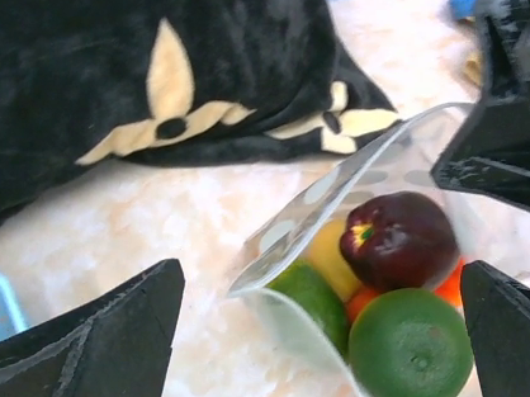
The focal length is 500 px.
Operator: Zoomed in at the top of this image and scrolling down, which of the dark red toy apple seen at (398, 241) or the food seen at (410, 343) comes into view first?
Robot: the dark red toy apple
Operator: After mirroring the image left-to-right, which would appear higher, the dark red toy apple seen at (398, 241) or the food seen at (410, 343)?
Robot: the dark red toy apple
